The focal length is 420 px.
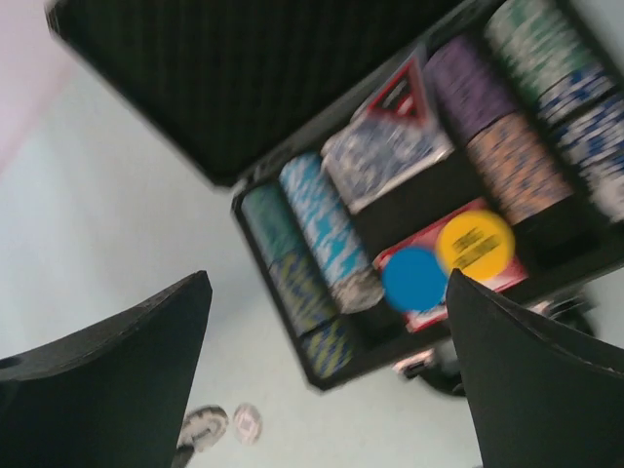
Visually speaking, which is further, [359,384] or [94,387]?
[359,384]

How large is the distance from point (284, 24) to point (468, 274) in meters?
0.25

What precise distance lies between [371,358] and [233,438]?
0.25 meters

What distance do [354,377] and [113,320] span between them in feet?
0.96

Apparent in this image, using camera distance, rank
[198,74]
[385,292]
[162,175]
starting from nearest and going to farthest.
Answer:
1. [385,292]
2. [198,74]
3. [162,175]

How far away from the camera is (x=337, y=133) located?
0.36 meters

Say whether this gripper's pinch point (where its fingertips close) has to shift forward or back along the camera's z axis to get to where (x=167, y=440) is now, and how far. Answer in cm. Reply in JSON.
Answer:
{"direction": "back", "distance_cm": 3.7}

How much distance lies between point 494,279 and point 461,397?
0.12 m

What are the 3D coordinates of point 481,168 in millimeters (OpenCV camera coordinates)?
(124, -48, 301)

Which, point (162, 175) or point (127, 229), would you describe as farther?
point (127, 229)

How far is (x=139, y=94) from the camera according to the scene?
38.7 centimetres

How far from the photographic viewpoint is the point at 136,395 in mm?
95

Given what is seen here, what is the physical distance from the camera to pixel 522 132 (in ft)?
0.92

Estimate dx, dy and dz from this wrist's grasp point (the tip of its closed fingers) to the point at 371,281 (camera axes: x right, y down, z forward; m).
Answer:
(0.044, 0.022, 0.196)

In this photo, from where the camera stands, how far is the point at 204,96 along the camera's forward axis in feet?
1.28

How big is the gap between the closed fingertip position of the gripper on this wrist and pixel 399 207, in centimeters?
20.4

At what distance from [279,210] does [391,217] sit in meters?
0.11

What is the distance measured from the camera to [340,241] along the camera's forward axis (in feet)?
1.15

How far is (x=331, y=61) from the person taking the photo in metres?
0.36

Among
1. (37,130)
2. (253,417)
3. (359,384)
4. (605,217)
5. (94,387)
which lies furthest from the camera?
(37,130)

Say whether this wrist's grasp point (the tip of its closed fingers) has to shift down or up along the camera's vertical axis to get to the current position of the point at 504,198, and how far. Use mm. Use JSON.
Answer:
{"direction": "up", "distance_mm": 42}

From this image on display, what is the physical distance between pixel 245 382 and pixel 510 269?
331mm

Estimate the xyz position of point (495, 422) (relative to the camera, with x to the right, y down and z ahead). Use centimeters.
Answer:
(4.6, 4.8, 10.3)

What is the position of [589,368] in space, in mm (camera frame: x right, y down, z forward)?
(47, 23, 68)

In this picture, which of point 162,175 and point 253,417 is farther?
point 162,175

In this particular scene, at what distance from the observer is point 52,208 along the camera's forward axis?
686 mm

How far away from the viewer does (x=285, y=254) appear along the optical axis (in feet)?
1.25
